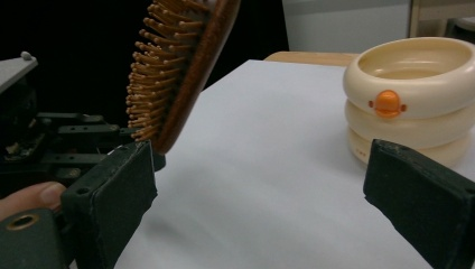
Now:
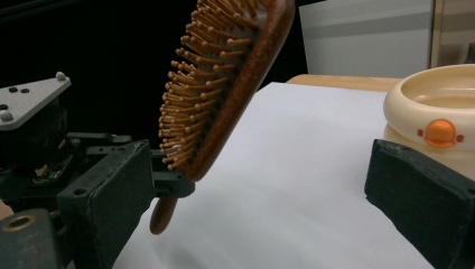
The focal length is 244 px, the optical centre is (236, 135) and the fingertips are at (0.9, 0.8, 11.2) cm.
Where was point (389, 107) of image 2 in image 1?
[347, 80]
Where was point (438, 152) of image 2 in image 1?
[388, 123]
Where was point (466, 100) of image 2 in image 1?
[418, 72]
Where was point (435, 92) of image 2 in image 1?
[391, 66]
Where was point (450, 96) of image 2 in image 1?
[405, 70]
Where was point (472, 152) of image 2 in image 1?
[415, 121]
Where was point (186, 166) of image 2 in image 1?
[153, 140]
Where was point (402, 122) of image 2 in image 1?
[357, 95]
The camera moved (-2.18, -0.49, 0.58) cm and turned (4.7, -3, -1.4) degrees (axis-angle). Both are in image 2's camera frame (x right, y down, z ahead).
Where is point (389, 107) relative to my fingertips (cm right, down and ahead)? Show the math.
In image 1: (347, 80)
Lens distortion: small
Corrected for the turn = (347, 80) rotated by (-4.7, 3, 1.4) degrees = (362, 102)
Shift in x = 362 − 389 = -27 px
Pixels from centre = 362 − 236 = 126 px
Depth = (focal length × move right − pixels from centre × move ahead) ÷ shift = (244 × (-2.18) − 126 × 0.58) ÷ (-27) = (-531.92 − 73.08) ÷ (-27) = -605 ÷ (-27) = 22.4 cm
Right of the camera ≈ 14.2 cm
Down from the camera ≈ -2.6 cm
Offset = (right, down, depth) − fingertips = (14.2, -2.6, 22.4) − (0.9, 0.8, 11.2) = (13.3, -3.4, 11.2) cm
Between the fingers? no
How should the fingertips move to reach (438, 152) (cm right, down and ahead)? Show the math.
In image 1: (388, 123)
Lens distortion: small
Corrected for the turn = (388, 123) rotated by (-4.7, 3, 1.4) degrees = (406, 147)
Shift in x = 406 − 438 = -32 px
Pixels from centre = 406 − 236 = 170 px
Depth = (focal length × move right − pixels from centre × move ahead) ÷ shift = (244 × (-2.18) − 170 × 0.58) ÷ (-32) = (-531.92 − 98.6) ÷ (-32) = -630.52 ÷ (-32) = 19.7 cm
Right of the camera ≈ 16.5 cm
Down from the camera ≈ 1.5 cm
Offset = (right, down, depth) − fingertips = (16.5, 1.5, 19.7) − (0.9, 0.8, 11.2) = (15.6, 0.7, 8.5) cm
Between the fingers? no
